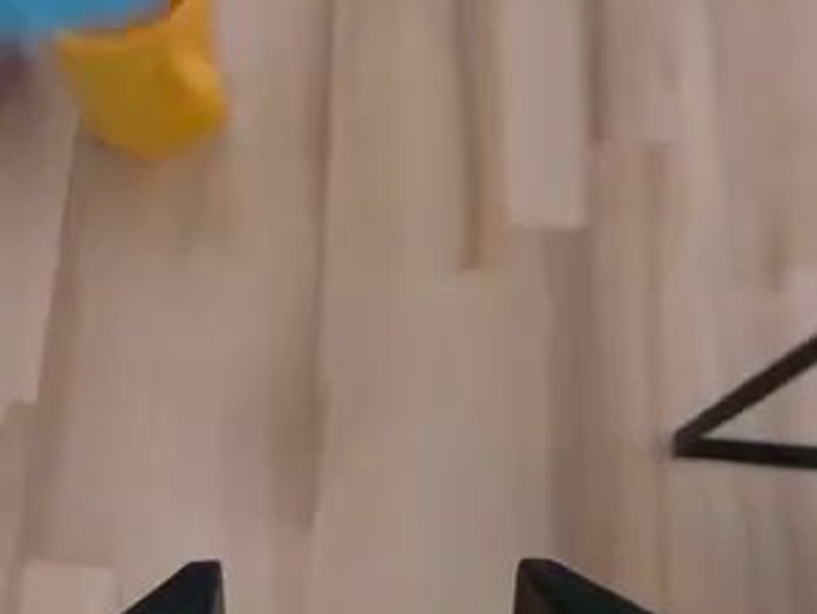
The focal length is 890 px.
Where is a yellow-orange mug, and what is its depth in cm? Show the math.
Pixel: (141, 72)
Opposite edges: (57, 61), (213, 43)
Apparent span = √((213 − 57)² + (61 − 43)²) = 157 px
True span ≈ 7.3 cm
Distance from the camera = focal length × true span / apparent span = 890 × 7.3 / 157 = 41.4 cm
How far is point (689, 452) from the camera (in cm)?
41.5
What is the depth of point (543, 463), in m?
0.420
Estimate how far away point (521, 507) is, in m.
0.415
